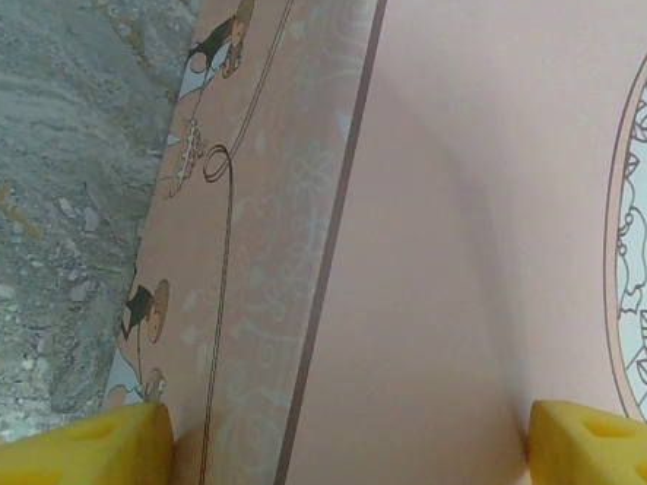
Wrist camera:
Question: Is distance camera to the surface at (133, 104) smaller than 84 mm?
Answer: no

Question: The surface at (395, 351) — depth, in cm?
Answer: Looks like 8.4 cm.

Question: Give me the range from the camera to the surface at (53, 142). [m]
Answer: The camera is 0.131 m from the surface at (53, 142).

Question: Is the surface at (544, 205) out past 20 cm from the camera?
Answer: no

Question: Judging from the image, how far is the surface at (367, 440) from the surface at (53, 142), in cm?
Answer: Looks like 9.9 cm.

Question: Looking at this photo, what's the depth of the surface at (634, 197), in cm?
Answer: Close to 11.5 cm.

